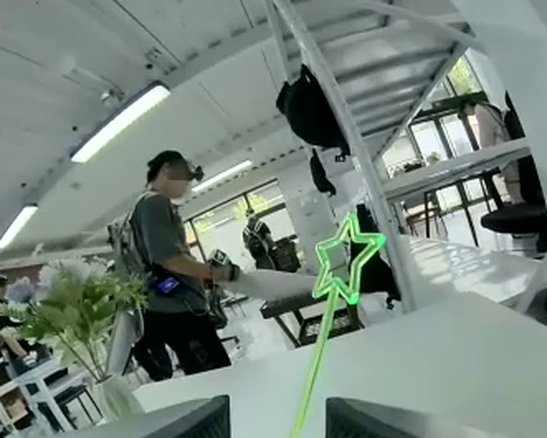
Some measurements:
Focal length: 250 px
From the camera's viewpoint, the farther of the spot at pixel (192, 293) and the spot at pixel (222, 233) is the spot at pixel (222, 233).
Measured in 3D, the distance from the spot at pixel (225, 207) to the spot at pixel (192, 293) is 393 cm.
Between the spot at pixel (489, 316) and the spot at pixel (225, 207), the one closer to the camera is the spot at pixel (489, 316).
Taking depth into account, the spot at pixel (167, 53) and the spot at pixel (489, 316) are 280 cm apart.
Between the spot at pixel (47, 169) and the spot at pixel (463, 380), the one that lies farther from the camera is the spot at pixel (47, 169).
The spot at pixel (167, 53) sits 211 cm from the camera.
